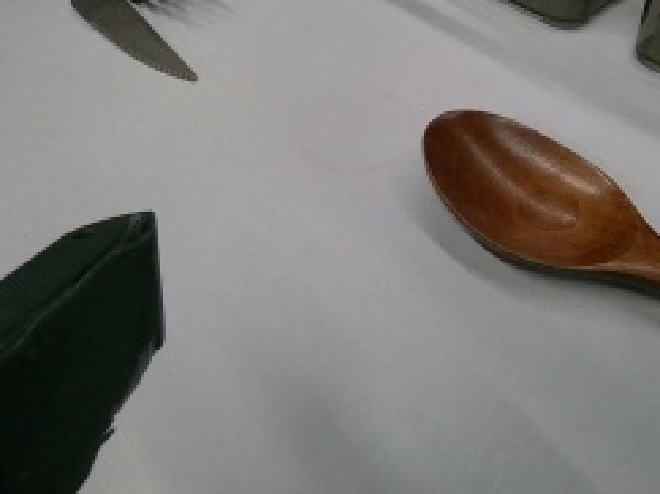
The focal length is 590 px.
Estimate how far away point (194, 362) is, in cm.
15.0
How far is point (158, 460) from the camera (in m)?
0.135
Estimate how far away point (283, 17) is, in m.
0.255
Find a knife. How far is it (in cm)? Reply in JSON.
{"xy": [101, 4], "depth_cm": 27.5}
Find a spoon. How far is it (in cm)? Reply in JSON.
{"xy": [536, 202], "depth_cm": 15.9}
